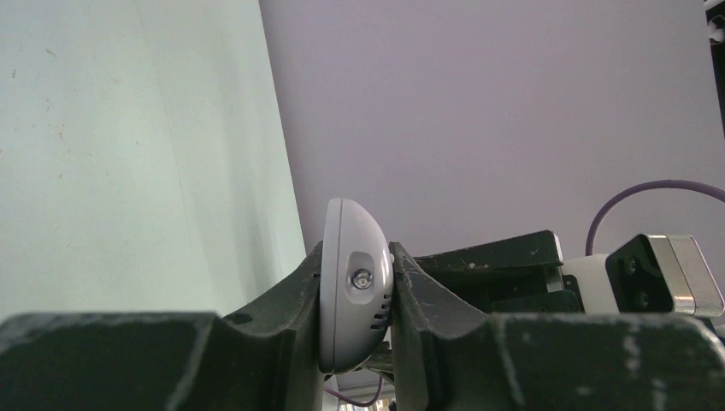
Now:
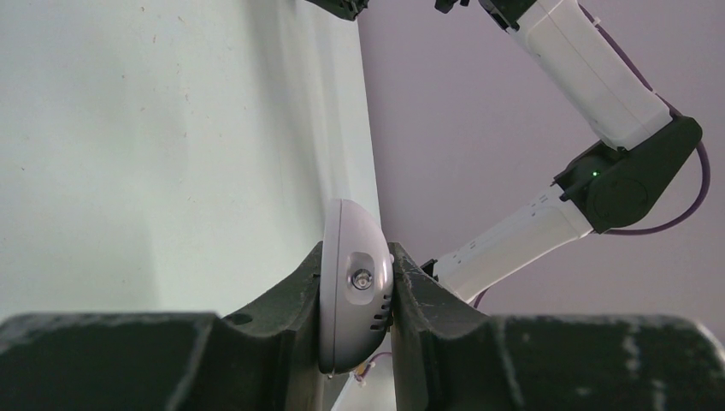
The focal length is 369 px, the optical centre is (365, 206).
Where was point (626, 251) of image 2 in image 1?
hidden
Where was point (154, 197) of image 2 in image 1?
[18, 249]
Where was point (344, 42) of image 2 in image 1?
[253, 68]
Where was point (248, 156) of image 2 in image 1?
[143, 192]
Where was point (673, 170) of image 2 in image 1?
moved
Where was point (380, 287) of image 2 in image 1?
moved
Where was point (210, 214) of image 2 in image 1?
[97, 260]
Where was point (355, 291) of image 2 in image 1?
moved
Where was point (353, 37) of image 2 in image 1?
[263, 63]
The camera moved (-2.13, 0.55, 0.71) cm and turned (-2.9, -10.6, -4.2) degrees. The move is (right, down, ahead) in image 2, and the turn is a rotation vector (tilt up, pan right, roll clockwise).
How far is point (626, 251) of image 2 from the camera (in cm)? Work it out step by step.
Same point in image 1: hidden, so can't triangulate
Depth by eye ≈ 72.2 cm
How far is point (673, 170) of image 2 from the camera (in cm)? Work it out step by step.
Same point in image 1: it moved, so can't triangulate
Depth by eye ≈ 36.2 cm
